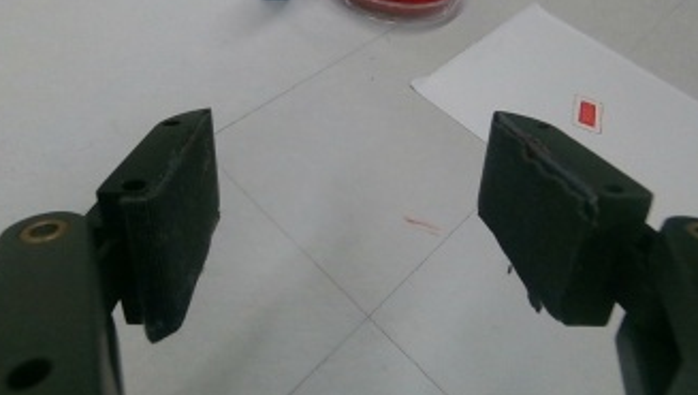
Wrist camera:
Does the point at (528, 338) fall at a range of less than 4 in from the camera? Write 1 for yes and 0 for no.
0

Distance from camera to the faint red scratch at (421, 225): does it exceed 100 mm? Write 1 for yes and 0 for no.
1

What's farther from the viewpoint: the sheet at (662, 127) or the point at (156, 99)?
That would be the sheet at (662, 127).

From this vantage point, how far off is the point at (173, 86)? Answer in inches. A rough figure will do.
Roughly 8 in from the viewpoint.

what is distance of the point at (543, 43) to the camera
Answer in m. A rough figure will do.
It's roughly 0.25 m from the lens.

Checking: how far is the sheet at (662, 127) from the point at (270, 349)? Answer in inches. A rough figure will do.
8 in

